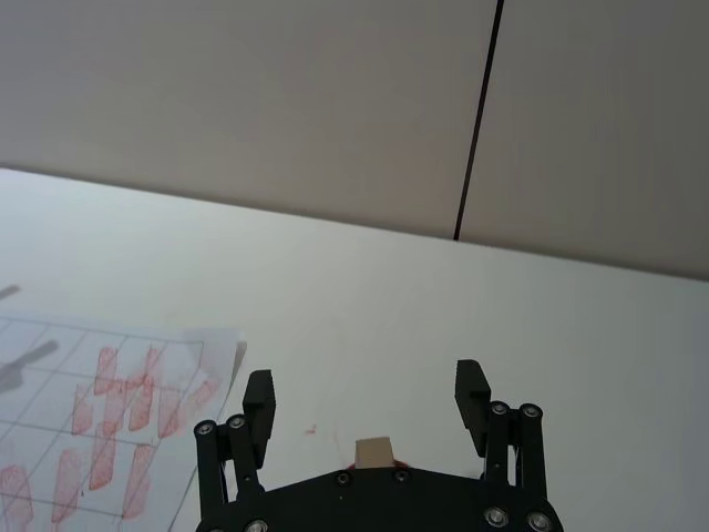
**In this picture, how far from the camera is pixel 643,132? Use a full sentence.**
The distance between the camera and pixel 643,132 comes out to 32.2 cm.

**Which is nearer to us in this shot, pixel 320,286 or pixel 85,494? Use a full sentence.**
Comparing how far pixel 320,286 and pixel 85,494 are from the camera, the nearer is pixel 85,494.

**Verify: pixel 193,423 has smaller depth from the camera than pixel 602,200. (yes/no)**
Yes

